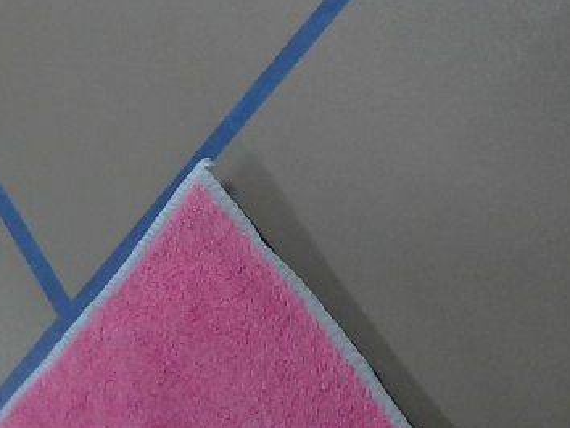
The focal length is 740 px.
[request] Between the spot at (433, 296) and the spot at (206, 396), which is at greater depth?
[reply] the spot at (206, 396)
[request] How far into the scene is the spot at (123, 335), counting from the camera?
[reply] about 34 cm
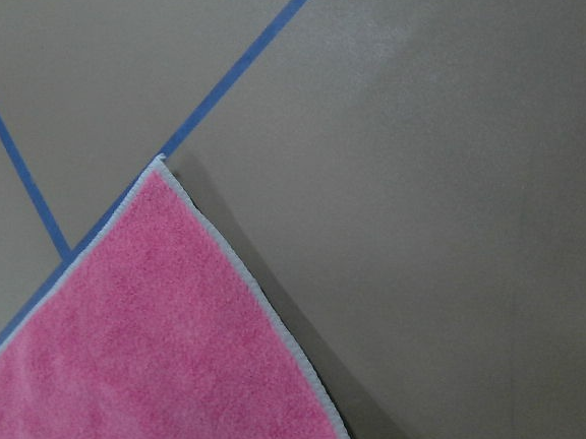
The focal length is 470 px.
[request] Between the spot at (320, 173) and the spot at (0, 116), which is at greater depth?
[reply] the spot at (0, 116)
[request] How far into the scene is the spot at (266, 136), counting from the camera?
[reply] about 28 cm
